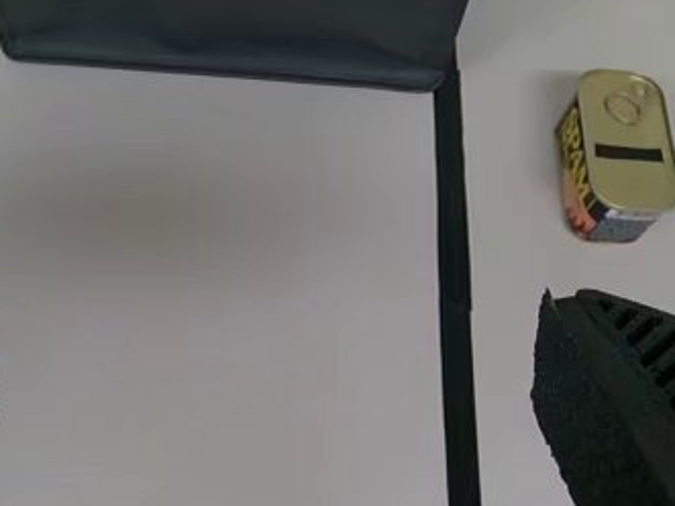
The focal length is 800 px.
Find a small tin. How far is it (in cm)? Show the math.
Location: (614, 131)
Edge pixels: (610, 71), (626, 241)
Apparent size = √((626 − 610)² + (241 − 71)²) = 171 px
Real size ≈ 10.7 cm
Depth = focal length × real size ÷ apparent size = 800 × 10.7 ÷ 171 = 50.1 cm
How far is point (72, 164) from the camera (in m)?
0.496
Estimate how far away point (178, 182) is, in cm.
49.6
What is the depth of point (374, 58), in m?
0.518
